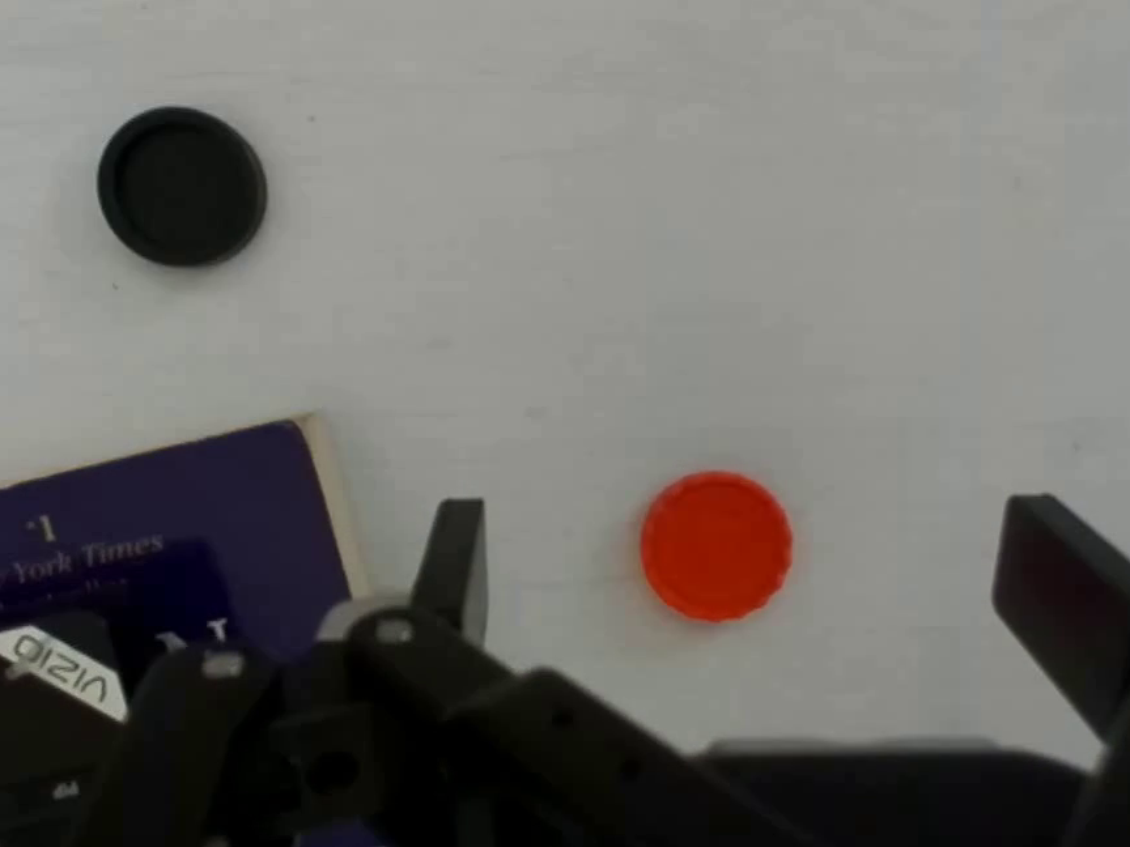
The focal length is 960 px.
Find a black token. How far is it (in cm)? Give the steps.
Position in the image: (181, 179)
Edge pixels: (98, 186), (264, 186)
Apparent span = 264 − 98 = 166 px
Actual span ≈ 3.2 cm
Distance from the camera = focal length × actual span / apparent span = 960 × 3.2 / 166 = 18.5 cm
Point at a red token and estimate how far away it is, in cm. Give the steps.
Position in the image: (716, 526)
Edge pixels: (641, 547), (791, 547)
Apparent span = 791 − 641 = 150 px
Actual span ≈ 3.2 cm
Distance from the camera = focal length × actual span / apparent span = 960 × 3.2 / 150 = 20.5 cm
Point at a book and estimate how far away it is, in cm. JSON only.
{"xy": [187, 539], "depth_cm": 17.4}
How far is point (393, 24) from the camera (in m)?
0.195
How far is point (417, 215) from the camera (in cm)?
19.9
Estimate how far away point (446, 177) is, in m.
0.198
